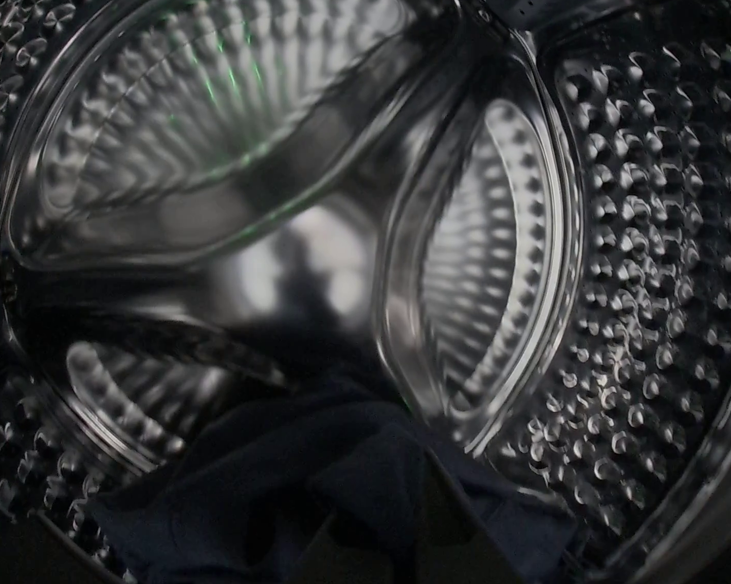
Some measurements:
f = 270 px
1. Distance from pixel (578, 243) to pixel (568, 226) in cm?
Approx. 2.0 cm
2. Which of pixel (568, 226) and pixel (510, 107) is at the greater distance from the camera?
Pixel (568, 226)
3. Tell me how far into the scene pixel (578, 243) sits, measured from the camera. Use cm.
Approx. 21.8 cm
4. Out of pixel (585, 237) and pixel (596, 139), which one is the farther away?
Pixel (585, 237)
